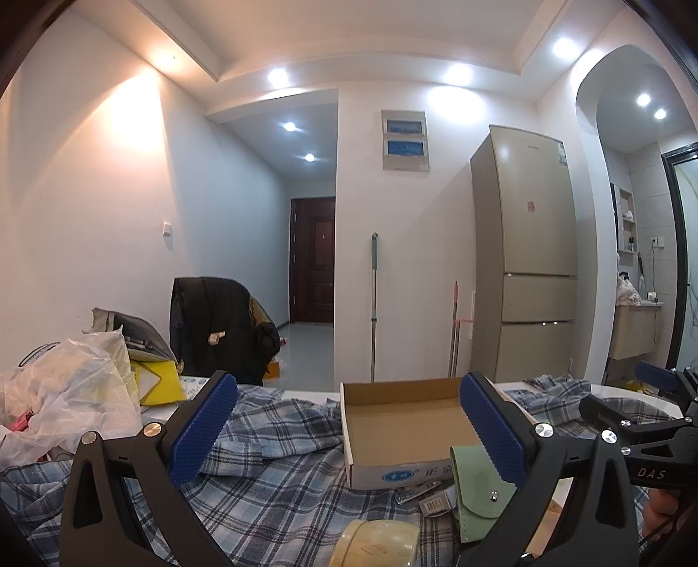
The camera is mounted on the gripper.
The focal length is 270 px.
Of point (299, 224) and point (150, 144), which lies nearer to the camera?
Answer: Point (150, 144).
How far away does point (187, 298) sit from the point where this was shot? Give it in feet.
Answer: Around 4.2 feet.
Which one is less deep in the scene, point (123, 268) or point (229, 498)?
Answer: Point (229, 498).
How far is point (323, 286) from me, looking through this camera? Give it in feet.
Answer: Around 14.5 feet.
please estimate depth for point (392, 177)
Give it in feet.
Answer: Around 5.5 feet.
Point (299, 224) is how far from point (150, 144)? Give it in feet.
Answer: Around 10.5 feet.
